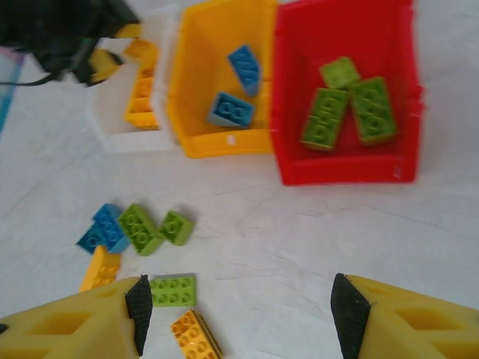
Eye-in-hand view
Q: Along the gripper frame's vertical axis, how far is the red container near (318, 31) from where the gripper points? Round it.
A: 8 cm up
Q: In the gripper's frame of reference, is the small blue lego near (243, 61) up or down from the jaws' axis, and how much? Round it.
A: 4 cm up
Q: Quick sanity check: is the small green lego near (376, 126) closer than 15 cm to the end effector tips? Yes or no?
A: no
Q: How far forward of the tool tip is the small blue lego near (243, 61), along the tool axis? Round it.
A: approx. 33 cm
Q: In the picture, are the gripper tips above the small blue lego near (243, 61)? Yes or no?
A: no
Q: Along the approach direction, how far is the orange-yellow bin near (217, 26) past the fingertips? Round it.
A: approx. 34 cm
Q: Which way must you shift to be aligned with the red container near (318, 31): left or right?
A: right
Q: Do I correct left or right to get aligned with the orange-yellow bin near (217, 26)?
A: left
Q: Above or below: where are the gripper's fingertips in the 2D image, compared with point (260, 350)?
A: above
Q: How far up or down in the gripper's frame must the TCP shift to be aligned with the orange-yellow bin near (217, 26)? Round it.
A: 8 cm up
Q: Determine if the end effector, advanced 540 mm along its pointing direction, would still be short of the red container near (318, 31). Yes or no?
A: no
